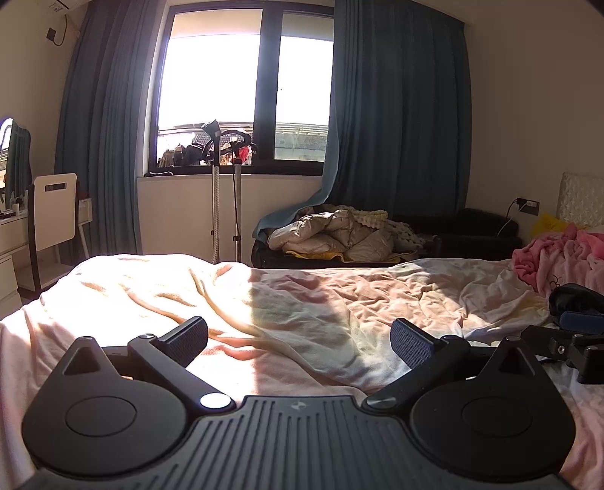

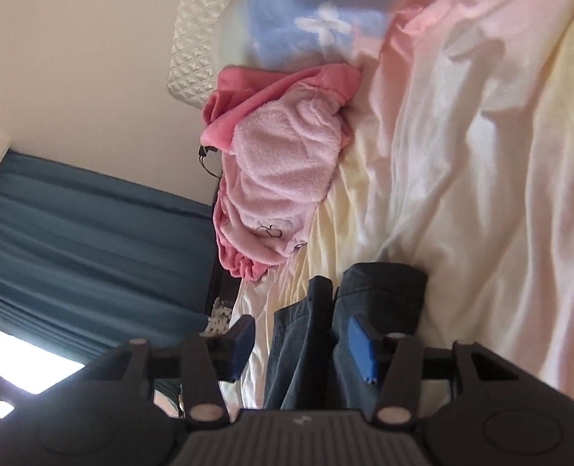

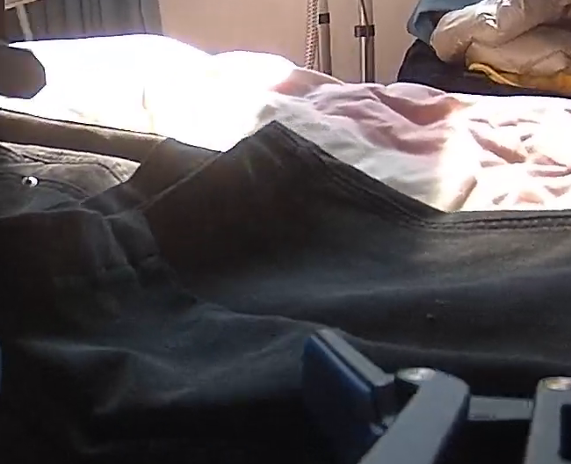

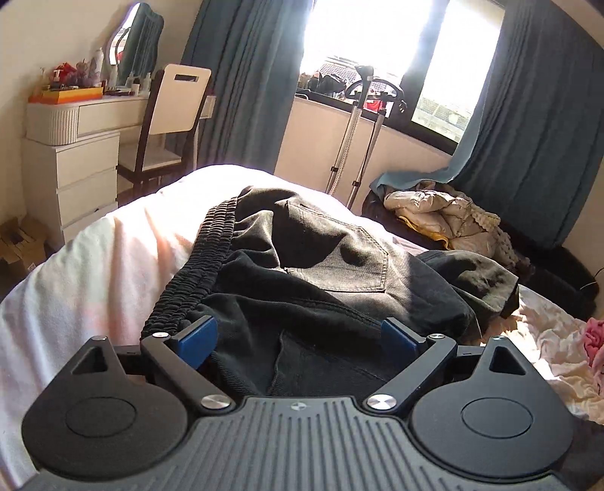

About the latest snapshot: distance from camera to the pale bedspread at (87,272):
0.9 feet.
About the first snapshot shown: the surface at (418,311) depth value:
1.8 feet.
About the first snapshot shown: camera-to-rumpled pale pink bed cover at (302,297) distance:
1.9 feet.
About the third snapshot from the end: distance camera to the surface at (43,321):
4.5 feet.
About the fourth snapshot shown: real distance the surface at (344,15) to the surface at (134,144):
5.3 feet.
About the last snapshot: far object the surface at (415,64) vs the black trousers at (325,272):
The surface at (415,64).
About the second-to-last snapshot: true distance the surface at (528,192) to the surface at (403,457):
1.4 feet.
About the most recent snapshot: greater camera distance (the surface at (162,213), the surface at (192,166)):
The surface at (192,166).
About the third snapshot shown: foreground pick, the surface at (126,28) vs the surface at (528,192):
The surface at (528,192).
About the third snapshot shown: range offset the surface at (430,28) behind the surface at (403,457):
4.5 feet.
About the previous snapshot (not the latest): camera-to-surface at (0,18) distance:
4.8 feet.
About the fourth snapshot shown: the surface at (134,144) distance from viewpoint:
3.8 feet.
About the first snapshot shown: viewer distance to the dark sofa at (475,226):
5.7 feet.
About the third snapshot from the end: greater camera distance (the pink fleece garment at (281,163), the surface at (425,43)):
The pink fleece garment at (281,163).
